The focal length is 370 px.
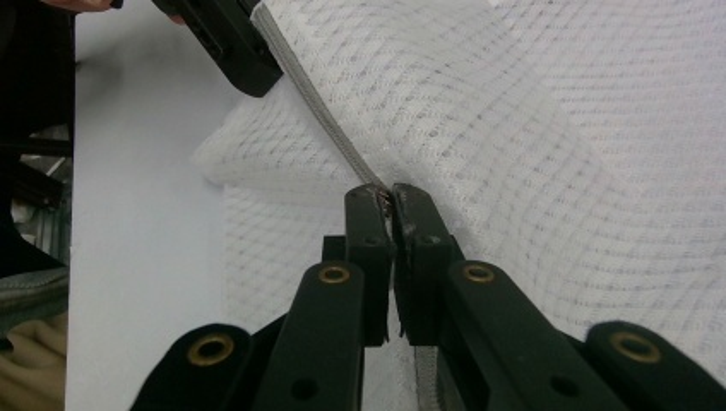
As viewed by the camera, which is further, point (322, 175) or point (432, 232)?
point (322, 175)

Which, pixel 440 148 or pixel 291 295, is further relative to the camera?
pixel 291 295

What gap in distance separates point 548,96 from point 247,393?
0.501 feet

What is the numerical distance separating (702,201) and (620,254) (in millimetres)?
32

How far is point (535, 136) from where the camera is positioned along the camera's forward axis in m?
0.129

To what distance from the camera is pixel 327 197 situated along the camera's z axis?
14.2 centimetres

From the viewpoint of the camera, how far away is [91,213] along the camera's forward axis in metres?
0.202

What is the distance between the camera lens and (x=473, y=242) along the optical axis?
94 millimetres

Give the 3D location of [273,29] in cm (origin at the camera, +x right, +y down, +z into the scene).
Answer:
(-2.5, -4.9, 10.4)

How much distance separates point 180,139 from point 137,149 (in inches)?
1.17

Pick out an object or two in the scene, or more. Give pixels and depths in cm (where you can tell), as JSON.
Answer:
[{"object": "zipper", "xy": [331, 129], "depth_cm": 10.7}, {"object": "mesh", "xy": [533, 129]}]

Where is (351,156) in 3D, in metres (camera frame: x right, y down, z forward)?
(-0.003, -0.014, 0.107)

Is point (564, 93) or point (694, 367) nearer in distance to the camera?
point (694, 367)

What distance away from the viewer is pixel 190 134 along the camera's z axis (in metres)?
0.208

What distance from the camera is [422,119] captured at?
3.90 inches

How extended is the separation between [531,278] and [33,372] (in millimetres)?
285

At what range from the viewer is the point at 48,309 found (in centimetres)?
31.6

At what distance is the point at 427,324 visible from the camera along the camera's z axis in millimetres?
79
